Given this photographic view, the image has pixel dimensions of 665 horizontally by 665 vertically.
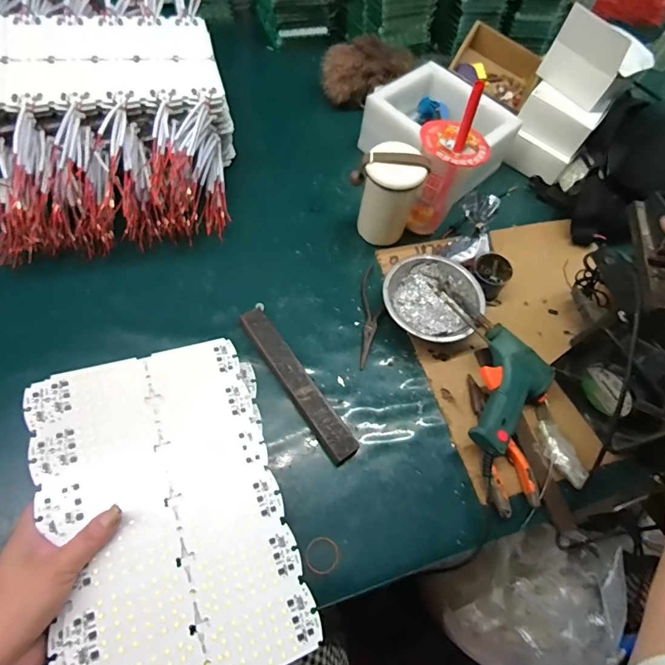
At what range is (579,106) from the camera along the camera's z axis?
25.38 inches

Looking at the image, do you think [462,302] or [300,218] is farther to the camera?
[300,218]

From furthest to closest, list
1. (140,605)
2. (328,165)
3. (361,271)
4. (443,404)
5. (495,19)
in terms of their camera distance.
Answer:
(495,19) > (328,165) > (361,271) > (443,404) > (140,605)

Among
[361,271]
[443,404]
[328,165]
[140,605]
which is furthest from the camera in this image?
[328,165]

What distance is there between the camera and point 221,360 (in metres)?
0.447

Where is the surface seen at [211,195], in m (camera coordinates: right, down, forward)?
(-0.169, -0.191, 0.581)

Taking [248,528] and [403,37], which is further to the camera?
[403,37]

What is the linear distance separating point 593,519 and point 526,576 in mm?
131

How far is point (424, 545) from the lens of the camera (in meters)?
0.422

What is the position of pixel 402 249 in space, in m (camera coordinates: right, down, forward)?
(0.103, -0.121, 0.608)

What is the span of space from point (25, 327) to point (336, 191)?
451mm

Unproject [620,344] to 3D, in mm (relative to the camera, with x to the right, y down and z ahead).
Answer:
(299, 12, 430)

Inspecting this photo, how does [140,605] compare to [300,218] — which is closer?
[140,605]

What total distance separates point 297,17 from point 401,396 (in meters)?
0.727

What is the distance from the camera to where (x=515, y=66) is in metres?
0.780

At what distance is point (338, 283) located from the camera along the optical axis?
57.0 cm

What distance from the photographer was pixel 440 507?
0.437 metres

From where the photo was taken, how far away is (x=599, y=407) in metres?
0.468

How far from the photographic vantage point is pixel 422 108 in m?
0.690

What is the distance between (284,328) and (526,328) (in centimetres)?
32.7

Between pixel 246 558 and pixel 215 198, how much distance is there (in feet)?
1.487

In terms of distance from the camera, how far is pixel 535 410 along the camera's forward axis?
0.500 metres

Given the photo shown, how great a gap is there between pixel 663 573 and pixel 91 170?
0.657 metres
